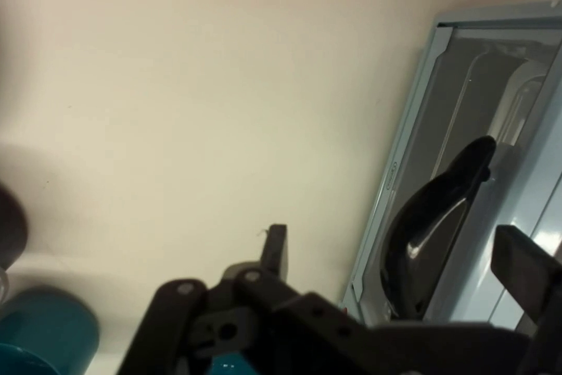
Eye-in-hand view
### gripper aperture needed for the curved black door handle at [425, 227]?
about 3.2 cm

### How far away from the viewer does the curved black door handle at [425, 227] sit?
about 20.7 cm

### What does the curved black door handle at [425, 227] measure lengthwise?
about 9.9 cm

